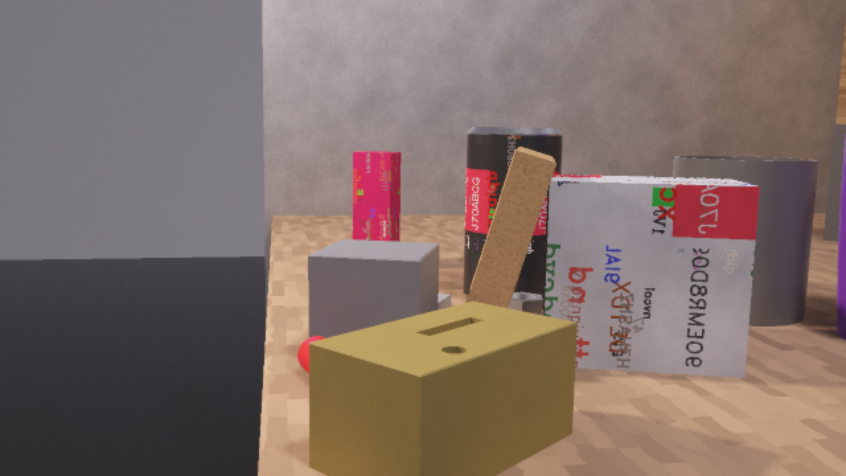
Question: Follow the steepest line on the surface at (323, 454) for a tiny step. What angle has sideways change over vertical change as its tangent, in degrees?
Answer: 0

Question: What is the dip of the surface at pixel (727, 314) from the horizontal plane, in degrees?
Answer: 90

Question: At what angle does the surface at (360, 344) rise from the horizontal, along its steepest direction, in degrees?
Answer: 0

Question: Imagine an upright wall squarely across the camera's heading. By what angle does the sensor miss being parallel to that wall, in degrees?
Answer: 8

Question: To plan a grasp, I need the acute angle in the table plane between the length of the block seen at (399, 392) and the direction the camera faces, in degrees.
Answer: 41

